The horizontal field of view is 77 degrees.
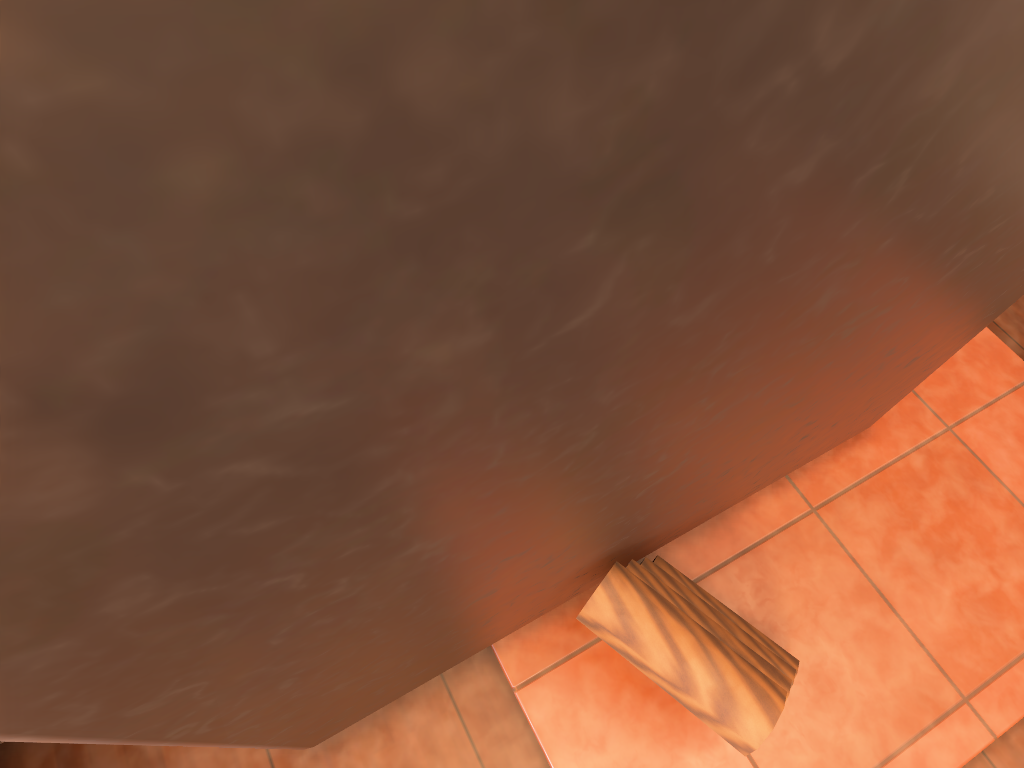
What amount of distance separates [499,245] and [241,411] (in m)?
0.11

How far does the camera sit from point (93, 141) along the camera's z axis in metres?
0.13

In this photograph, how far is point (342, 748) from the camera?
3.237 ft

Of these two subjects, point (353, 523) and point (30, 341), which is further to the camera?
point (353, 523)

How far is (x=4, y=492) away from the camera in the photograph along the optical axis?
200 millimetres

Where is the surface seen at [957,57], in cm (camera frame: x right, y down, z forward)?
(19.4, -14.2, 27.9)

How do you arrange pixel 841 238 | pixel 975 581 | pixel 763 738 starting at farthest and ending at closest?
pixel 975 581 > pixel 763 738 > pixel 841 238

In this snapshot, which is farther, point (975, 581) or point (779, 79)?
point (975, 581)

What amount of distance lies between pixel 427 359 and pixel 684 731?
970 millimetres

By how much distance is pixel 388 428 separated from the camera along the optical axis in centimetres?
29.0

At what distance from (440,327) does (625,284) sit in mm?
95

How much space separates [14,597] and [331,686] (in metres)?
0.49

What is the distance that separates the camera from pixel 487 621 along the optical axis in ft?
2.75

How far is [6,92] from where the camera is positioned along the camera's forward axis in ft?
0.38

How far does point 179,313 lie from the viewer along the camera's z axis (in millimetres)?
178

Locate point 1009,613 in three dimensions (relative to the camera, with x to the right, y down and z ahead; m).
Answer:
(0.857, 0.395, 1.104)

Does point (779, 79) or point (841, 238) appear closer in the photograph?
point (779, 79)

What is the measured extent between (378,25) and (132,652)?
35.1 centimetres

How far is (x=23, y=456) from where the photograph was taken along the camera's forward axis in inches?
7.54

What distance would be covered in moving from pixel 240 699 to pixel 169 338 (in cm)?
46.6

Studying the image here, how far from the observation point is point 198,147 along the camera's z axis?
143mm

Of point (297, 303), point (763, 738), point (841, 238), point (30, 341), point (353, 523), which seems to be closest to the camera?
point (30, 341)

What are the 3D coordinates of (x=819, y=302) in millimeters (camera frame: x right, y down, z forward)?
(220, -58, 459)
